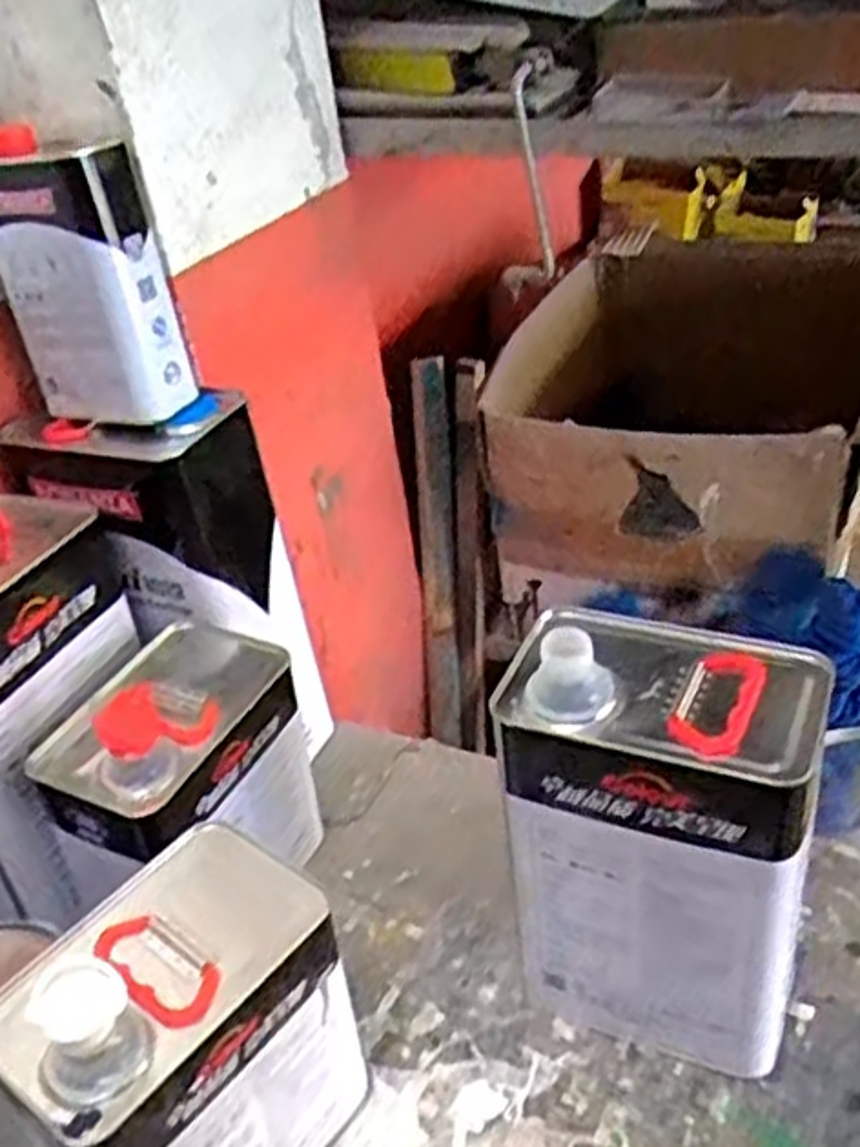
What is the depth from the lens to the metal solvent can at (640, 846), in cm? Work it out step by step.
Edges: (671, 624), (674, 1057)
Real size parallel to the image plane ≈ 25.8 cm
Size in pixels = √((674 − 671)² + (1057 − 624)²) = 433 px
Focal length ≈ 1080 px
Distance from the camera = focal length × real size ÷ size in pixels = 1080 × 25.8 ÷ 433 = 64.4 cm
